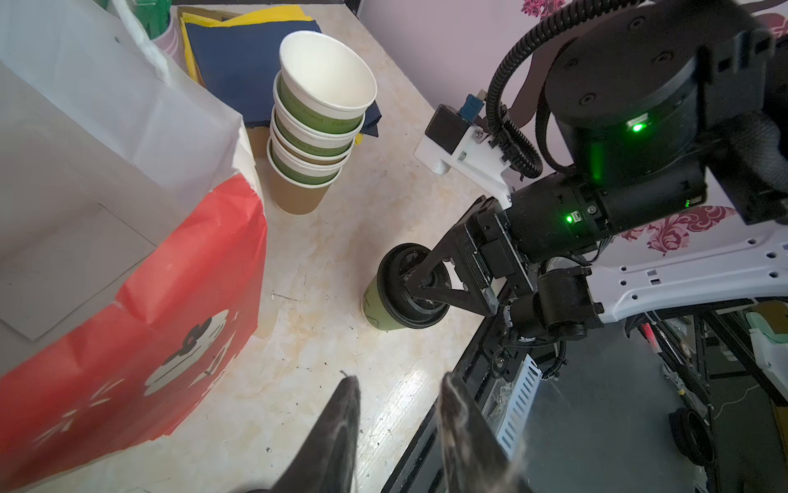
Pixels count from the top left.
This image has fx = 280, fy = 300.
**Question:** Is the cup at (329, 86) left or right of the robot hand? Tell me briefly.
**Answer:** It's left for the cup at (329, 86).

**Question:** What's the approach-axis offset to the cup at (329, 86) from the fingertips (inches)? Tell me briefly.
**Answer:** About 9.8 in, forward only.

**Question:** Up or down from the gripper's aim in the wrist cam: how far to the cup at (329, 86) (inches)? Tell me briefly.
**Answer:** 3.5 in up in the tool frame.

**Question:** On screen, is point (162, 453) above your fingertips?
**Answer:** No.

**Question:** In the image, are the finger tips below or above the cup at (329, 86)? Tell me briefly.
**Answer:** In the image, the finger tips are below the cup at (329, 86).

